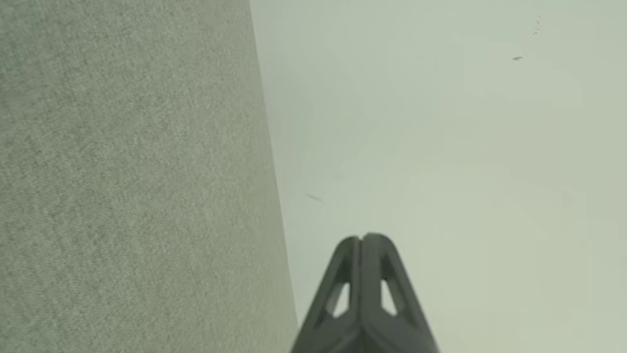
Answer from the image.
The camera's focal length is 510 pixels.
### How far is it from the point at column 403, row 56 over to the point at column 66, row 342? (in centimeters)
40.2 centimeters

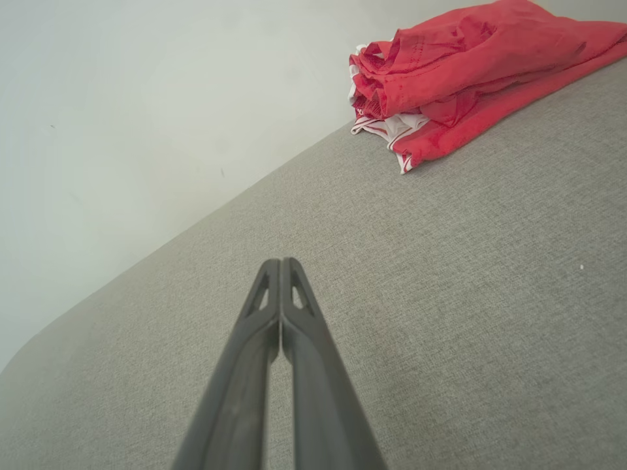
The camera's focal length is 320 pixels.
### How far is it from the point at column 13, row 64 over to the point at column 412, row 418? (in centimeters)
73.6 centimeters

